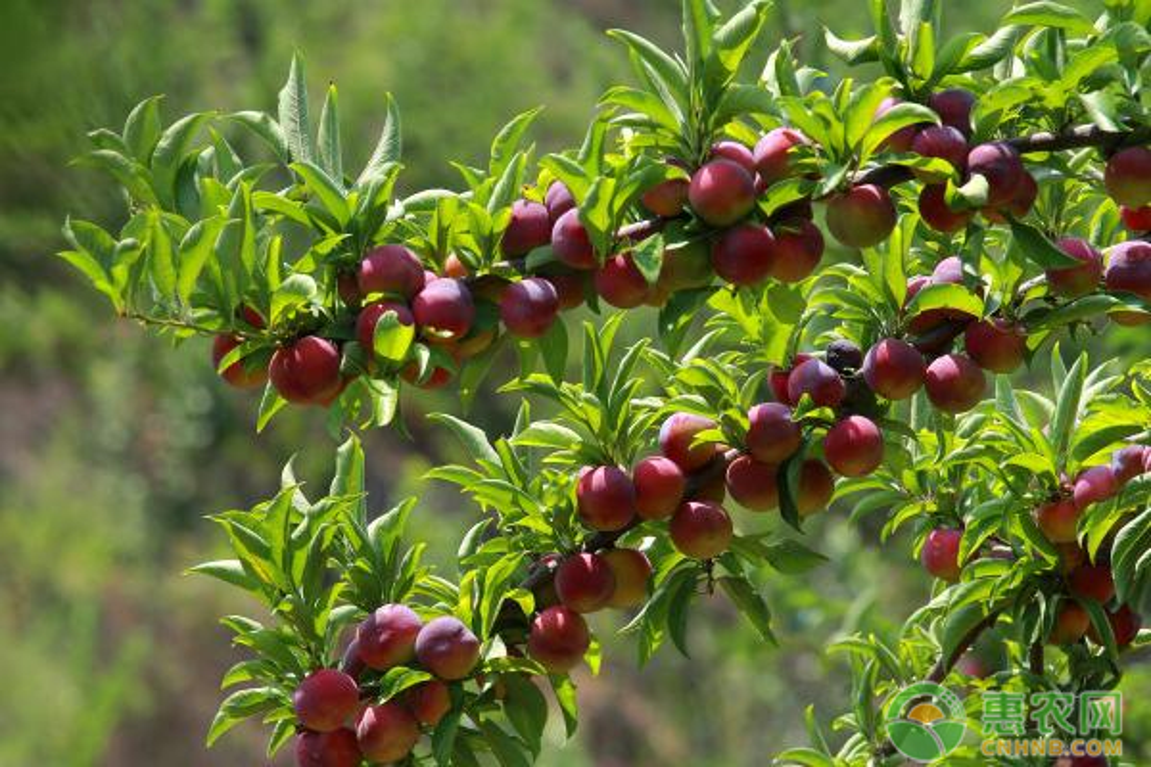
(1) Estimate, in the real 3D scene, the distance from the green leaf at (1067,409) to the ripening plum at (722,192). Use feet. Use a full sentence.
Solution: From the green leaf at (1067,409) to the ripening plum at (722,192) it is 1.0 ft.
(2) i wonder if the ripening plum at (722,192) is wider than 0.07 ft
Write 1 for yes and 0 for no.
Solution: 1
